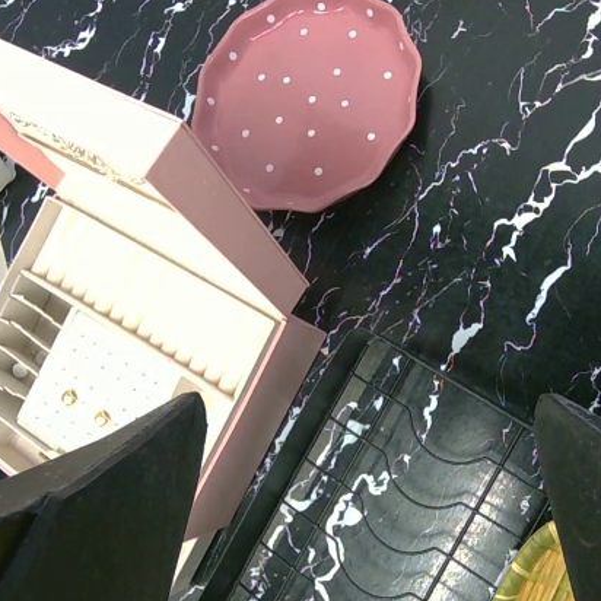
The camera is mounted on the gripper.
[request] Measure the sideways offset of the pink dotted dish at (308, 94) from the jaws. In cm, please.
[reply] Just about 5.1 cm to the left.
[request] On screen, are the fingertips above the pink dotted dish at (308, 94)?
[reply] No.
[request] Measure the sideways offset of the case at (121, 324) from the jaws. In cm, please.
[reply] Just about 18.4 cm to the left.
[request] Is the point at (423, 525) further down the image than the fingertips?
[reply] Yes.
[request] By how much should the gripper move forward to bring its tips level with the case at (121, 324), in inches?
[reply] Roughly 7.6 in ahead of the tips.
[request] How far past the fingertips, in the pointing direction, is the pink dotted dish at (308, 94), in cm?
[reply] About 37.0 cm, forward only.
